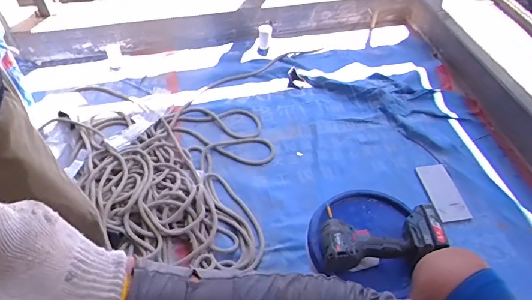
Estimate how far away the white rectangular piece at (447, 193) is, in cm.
114.2
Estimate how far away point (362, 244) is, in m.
0.74
